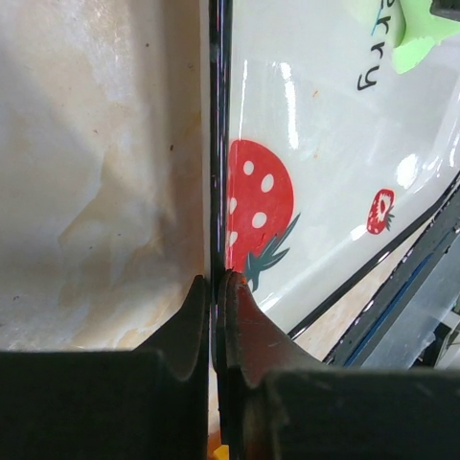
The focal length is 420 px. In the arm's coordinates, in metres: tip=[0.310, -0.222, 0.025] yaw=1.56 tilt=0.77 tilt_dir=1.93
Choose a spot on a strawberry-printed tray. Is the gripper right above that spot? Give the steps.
Strawberry-printed tray: pixel (354, 134)
Spot straight below the gripper: (196, 264)
Offset right in the picture ≈ 0.093 m
Offset up in the picture ≈ 0.028 m
Picture right, in the arm's axes = (cos(yaw), sin(yaw)) = (cos(1.56), sin(1.56)) = (0.011, 1.000)
Picture up, in the arm's axes = (-sin(yaw), cos(yaw)) = (-1.000, 0.011)
Move = offset right * picture right + offset up * picture up = 0.093 * (0.011, 1.000) + 0.028 * (-1.000, 0.011) = (-0.027, 0.093) m
Target = tip + move = (0.310, -0.222) + (-0.027, 0.093) = (0.283, -0.129) m
Distance to move = sqrt((-0.027)^2 + 0.093^2) = 0.097 m
Lined up (within 0.02 m)? 0.097 >= 0.02, so no
